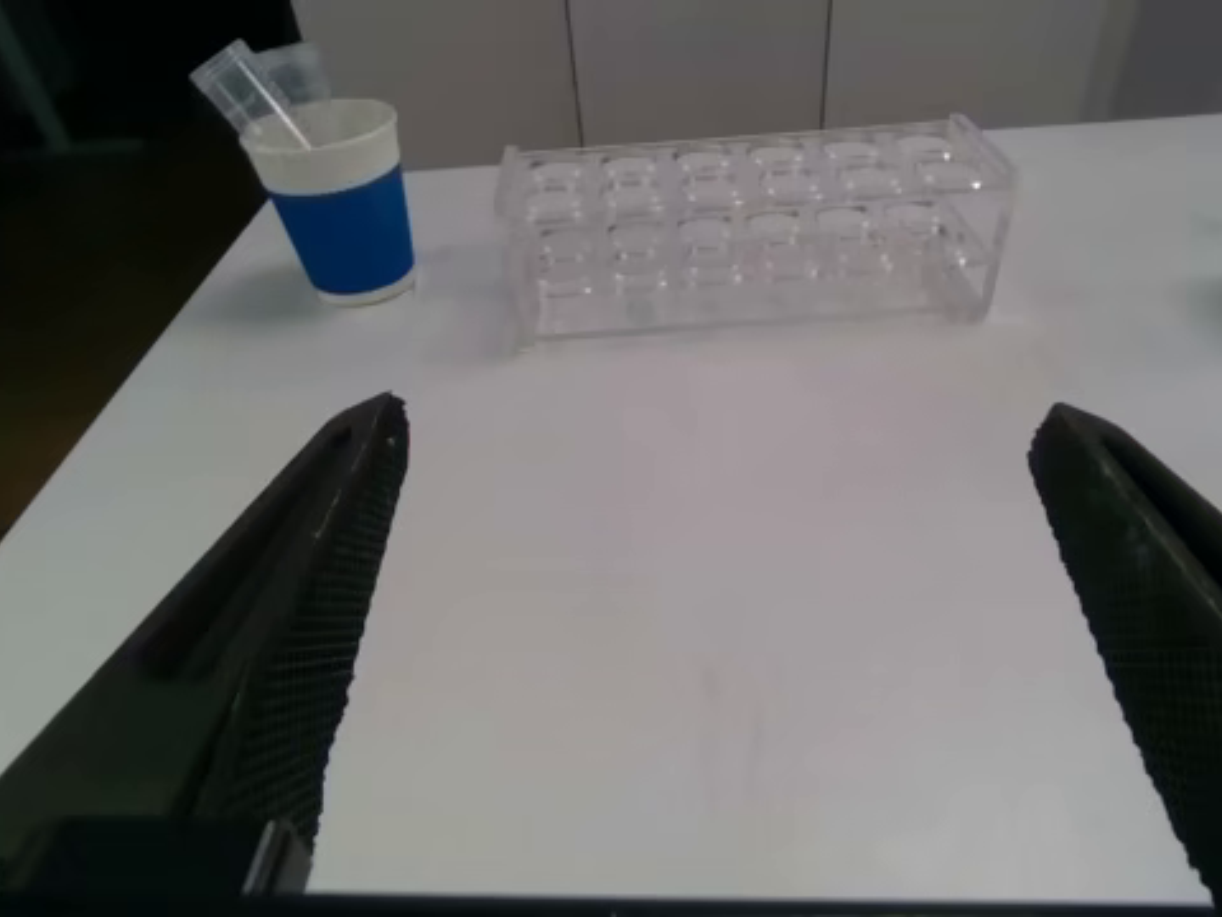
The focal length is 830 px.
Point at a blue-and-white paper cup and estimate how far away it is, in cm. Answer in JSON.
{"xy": [332, 182], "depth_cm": 40.5}
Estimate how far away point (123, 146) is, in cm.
290.3
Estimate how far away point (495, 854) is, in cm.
22.5
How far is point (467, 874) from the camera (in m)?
0.22
